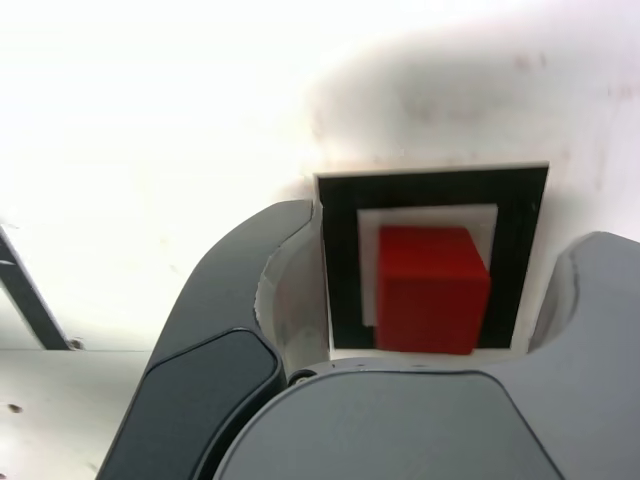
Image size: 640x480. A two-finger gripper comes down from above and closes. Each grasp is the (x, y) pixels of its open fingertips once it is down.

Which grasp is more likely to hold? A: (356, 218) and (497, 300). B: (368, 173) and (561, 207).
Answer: A

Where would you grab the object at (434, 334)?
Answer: [[355, 265], [489, 270]]

